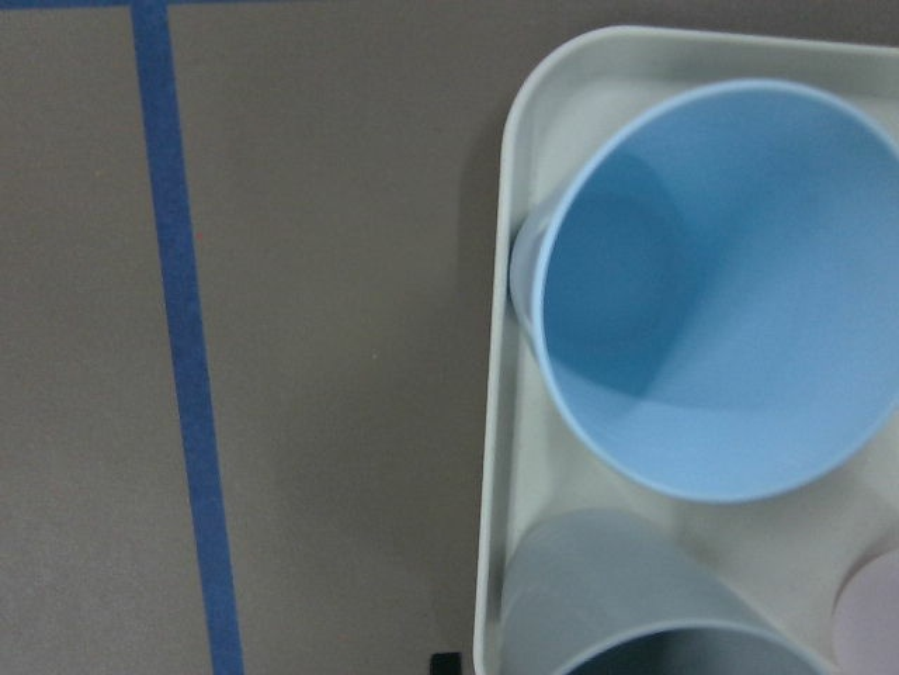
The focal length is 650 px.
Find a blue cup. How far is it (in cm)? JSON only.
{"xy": [707, 281], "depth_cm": 18.8}
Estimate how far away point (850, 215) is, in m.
0.131
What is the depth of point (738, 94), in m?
0.114
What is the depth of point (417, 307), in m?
0.199
